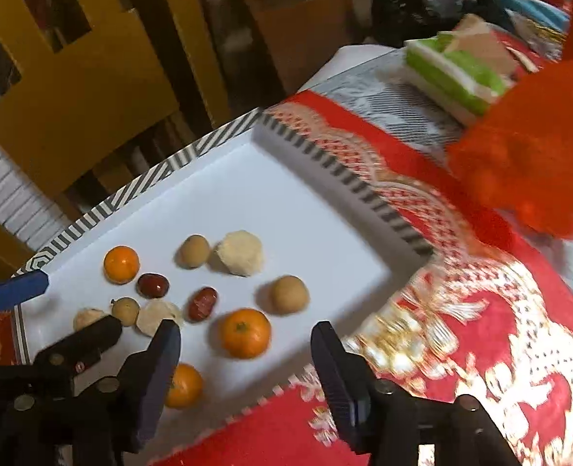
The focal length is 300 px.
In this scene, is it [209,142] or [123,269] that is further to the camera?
[209,142]

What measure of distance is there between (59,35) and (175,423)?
0.759 m

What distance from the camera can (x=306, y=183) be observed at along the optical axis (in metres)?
0.274

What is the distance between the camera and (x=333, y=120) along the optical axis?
0.327m

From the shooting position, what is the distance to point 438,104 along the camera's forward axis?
0.344 metres

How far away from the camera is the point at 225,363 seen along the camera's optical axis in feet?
0.637

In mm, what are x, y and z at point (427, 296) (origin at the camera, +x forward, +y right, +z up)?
(210, 110, -47)

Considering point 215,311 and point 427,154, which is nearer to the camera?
point 215,311

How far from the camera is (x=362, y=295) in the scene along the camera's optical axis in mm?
214

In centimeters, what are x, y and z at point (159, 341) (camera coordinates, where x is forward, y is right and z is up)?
(9.5, -4.5, -3.9)

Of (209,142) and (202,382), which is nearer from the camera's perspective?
(202,382)

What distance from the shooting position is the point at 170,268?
23.9 cm

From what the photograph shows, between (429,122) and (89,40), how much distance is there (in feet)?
1.988

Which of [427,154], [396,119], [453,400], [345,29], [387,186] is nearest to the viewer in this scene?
[453,400]

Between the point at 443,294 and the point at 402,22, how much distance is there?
76.6 cm

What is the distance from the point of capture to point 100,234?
262mm

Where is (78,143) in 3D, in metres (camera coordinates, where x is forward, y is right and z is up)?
(0.496, -0.424, 0.196)

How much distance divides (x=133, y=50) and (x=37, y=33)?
217 mm

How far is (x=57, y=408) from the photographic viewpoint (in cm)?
5.3

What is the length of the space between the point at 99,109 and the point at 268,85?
0.439 meters

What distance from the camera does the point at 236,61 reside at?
2.382ft

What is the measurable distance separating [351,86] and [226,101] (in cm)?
52.0

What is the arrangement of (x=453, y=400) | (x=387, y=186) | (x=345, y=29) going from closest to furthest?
(x=453, y=400) < (x=387, y=186) < (x=345, y=29)
